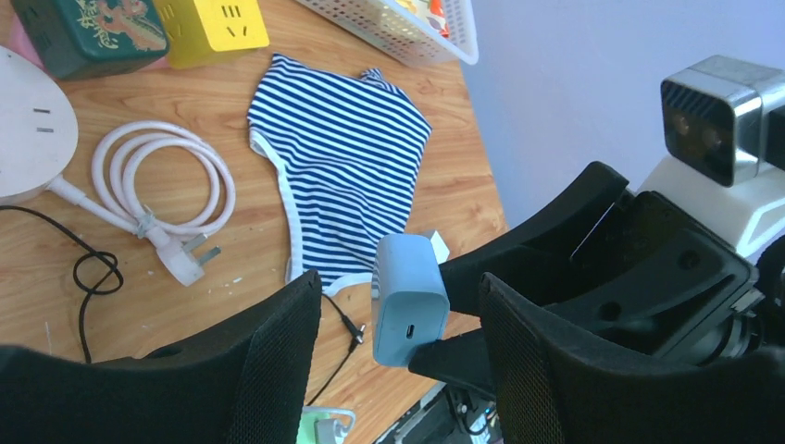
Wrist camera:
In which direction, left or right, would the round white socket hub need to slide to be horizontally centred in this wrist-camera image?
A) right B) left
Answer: A
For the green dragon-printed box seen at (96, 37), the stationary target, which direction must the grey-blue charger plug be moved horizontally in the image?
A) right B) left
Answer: B
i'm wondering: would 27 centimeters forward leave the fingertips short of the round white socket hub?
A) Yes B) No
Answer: B
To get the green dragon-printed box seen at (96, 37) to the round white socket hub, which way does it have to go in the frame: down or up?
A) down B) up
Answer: A
